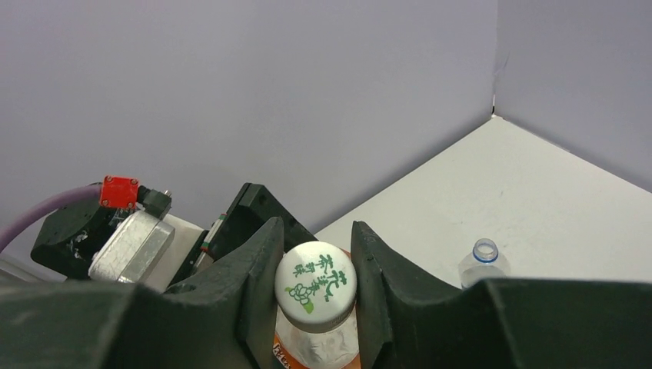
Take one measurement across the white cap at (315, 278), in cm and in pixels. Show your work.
Actual span ~ 2.9 cm
Edge pixels: (315, 241), (315, 332)
Apparent span = 332 - 241 = 91 px
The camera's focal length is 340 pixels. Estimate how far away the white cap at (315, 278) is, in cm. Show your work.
Distance = focal length * actual span / apparent span = 340 * 2.9 / 91 = 10.8 cm
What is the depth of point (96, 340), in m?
0.032
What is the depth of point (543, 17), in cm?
64.0
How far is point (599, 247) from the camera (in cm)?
60.4
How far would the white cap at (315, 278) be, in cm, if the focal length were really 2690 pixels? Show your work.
Distance = focal length * actual span / apparent span = 2690 * 2.9 / 91 = 85.7 cm
